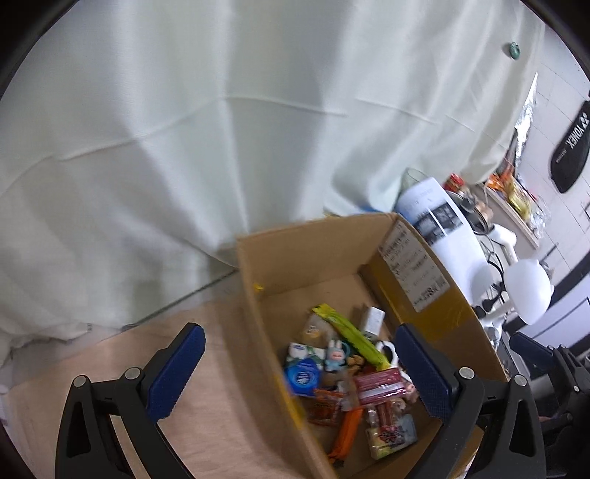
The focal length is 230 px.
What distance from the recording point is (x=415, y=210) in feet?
1.503

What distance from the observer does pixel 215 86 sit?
0.170 m

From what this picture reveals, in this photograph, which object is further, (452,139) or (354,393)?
(452,139)

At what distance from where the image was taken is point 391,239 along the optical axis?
1.127 ft

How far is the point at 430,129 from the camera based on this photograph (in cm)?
33.6

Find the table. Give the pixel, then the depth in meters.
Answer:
[221,368], 0.293 meters

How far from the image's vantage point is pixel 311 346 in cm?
32.3

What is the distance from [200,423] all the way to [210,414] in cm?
2.2

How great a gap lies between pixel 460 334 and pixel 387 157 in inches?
12.93

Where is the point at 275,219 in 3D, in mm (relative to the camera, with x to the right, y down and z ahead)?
(-40, -60, 371)

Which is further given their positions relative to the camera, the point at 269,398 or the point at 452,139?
the point at 452,139

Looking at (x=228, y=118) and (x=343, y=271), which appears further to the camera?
(x=343, y=271)

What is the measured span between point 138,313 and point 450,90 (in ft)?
2.484

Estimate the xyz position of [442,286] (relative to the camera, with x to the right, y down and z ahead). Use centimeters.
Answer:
(19.7, 4.1, 26.7)

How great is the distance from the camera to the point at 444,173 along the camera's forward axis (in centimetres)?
60.3

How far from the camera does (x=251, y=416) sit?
25.5cm

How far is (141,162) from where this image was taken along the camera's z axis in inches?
6.32

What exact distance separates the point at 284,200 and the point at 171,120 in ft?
0.702
